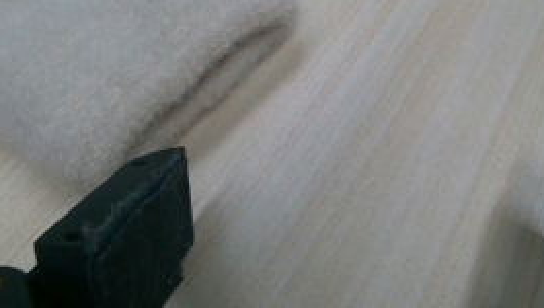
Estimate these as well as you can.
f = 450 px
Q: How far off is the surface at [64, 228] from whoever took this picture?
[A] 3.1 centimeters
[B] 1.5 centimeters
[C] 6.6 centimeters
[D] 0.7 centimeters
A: [C]
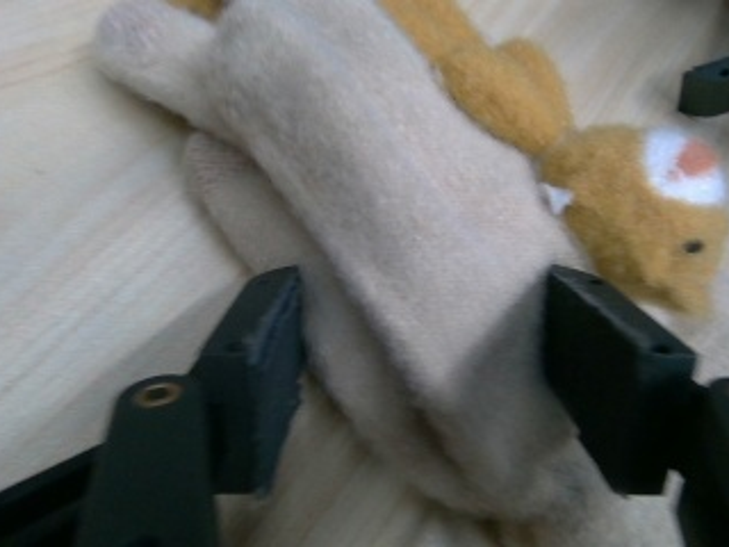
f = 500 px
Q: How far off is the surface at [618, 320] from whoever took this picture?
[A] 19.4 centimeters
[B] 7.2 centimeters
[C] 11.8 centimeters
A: [B]
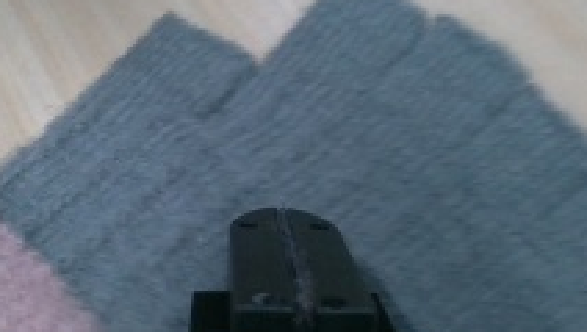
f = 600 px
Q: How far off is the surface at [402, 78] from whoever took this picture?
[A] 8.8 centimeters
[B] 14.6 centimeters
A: [B]
